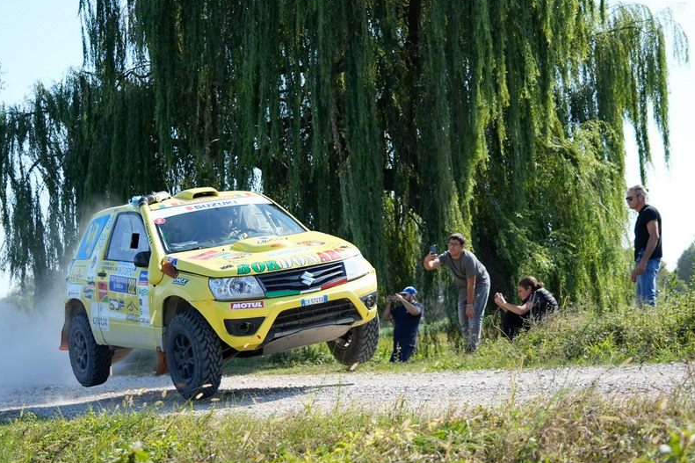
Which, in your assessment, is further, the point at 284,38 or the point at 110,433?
the point at 284,38

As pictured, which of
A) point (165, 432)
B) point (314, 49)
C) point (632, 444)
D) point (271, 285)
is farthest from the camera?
point (314, 49)

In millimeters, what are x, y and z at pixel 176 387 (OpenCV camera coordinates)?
(-1826, 1654, 10710)

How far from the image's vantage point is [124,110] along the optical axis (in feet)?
65.9

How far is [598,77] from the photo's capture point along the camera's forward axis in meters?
21.0

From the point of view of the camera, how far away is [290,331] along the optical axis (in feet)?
33.7

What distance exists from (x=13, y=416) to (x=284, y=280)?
3.41m

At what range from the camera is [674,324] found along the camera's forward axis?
447 inches

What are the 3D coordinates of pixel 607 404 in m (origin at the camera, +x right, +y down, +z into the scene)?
(1.64, 1.09, 6.37)

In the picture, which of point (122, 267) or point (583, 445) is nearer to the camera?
point (583, 445)

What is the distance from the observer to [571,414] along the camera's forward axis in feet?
20.6

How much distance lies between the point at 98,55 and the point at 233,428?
1447cm

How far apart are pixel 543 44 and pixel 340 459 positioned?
12980 mm

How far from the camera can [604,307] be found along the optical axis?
1797 cm

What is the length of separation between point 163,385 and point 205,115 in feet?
21.7

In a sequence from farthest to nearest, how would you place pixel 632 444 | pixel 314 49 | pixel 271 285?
pixel 314 49 → pixel 271 285 → pixel 632 444

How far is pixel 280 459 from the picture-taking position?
6.82 metres

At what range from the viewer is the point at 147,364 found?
1901 cm

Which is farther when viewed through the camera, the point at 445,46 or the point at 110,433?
the point at 445,46

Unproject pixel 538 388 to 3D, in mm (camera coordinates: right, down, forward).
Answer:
(1512, 1246, 8004)

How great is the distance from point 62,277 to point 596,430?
57.5 ft

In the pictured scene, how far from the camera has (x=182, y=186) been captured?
19610mm

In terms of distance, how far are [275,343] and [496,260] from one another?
980cm
